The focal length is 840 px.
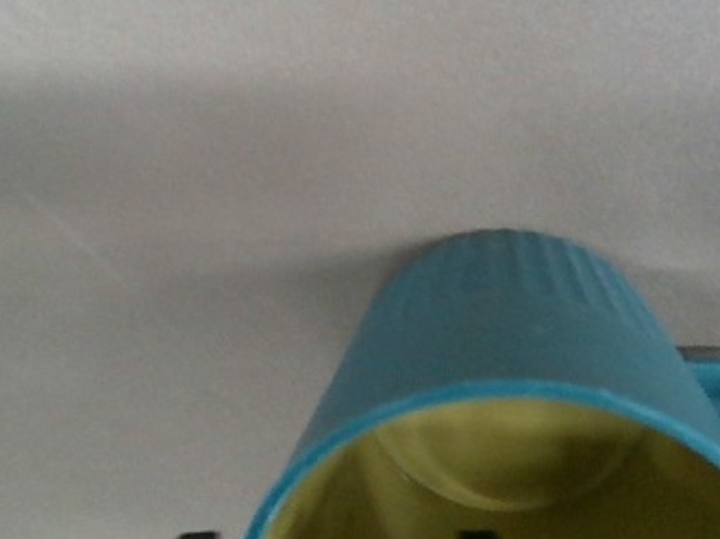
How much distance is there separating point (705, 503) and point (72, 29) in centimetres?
17.3

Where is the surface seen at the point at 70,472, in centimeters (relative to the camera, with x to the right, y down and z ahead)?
(-8.0, 5.6, 23.5)

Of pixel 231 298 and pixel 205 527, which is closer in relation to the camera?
pixel 231 298

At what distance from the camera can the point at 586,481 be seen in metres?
0.205

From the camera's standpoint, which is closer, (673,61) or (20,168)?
(673,61)

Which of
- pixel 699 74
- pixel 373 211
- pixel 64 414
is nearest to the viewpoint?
pixel 699 74

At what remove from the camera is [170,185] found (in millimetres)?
206

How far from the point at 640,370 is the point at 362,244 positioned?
0.280 ft

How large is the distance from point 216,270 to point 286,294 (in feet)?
0.060

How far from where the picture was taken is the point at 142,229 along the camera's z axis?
8.28 inches

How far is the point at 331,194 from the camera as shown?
200 millimetres

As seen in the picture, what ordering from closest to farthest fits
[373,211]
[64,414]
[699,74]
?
[699,74]
[373,211]
[64,414]

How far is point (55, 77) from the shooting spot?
0.202 meters

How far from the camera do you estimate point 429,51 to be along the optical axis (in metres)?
0.187

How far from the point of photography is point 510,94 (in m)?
0.187

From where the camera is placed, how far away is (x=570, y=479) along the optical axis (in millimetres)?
206

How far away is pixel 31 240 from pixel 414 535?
0.393 feet

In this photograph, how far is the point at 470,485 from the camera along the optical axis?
0.209 meters

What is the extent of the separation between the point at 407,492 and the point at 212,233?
7.9cm

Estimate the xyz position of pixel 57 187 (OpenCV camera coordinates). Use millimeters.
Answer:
(-75, -20, 210)

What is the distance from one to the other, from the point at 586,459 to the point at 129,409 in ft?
0.390

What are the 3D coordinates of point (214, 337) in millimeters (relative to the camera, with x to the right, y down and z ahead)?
(-37, 17, 216)

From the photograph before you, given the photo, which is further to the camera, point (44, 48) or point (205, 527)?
point (205, 527)
